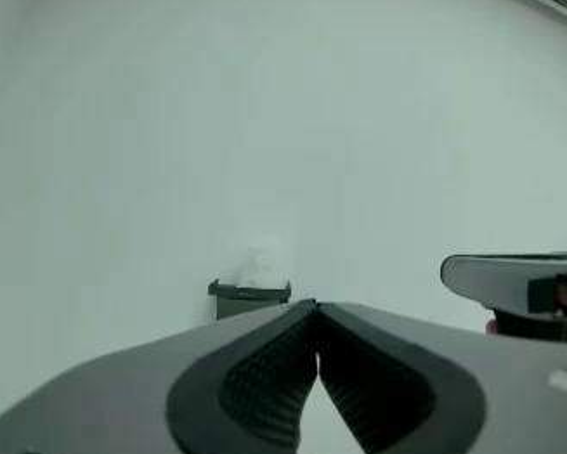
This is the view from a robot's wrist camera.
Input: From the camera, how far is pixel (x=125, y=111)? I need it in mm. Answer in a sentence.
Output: It's 680 millimeters away.
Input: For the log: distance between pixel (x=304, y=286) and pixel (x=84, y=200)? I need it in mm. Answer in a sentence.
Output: That's roughly 660 millimeters.
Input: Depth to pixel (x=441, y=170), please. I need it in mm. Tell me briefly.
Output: Somewhere near 740 millimeters.
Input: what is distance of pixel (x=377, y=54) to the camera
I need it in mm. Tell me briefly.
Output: 748 millimeters from the camera.
